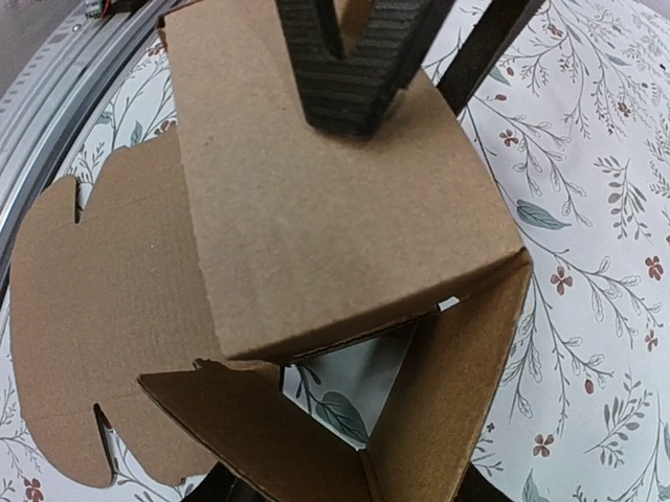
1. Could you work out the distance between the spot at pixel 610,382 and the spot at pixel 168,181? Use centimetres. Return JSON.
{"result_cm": 26.3}
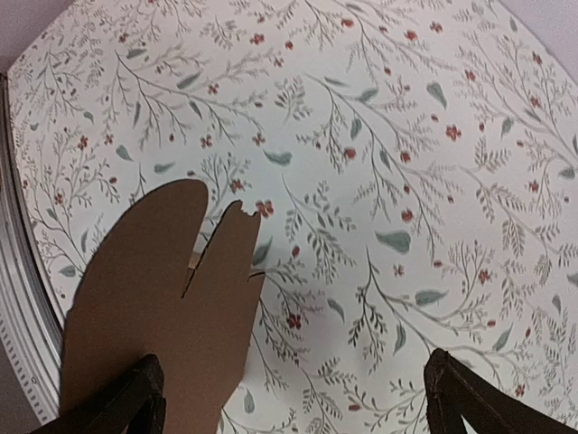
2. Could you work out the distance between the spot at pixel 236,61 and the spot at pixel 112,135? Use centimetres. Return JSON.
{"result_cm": 16.9}
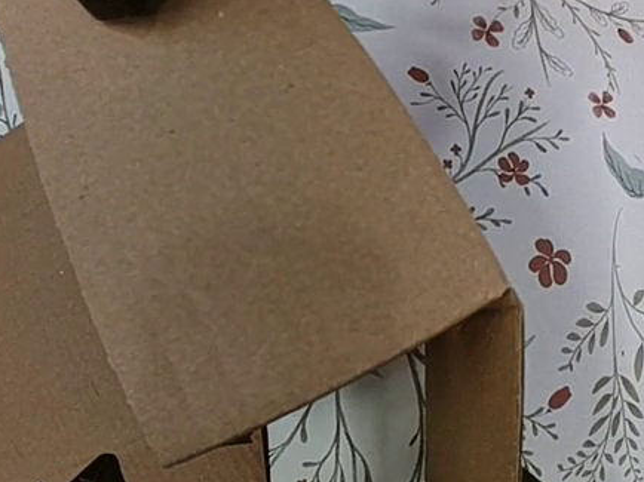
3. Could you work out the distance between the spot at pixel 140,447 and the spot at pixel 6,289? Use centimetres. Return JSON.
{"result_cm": 8.4}
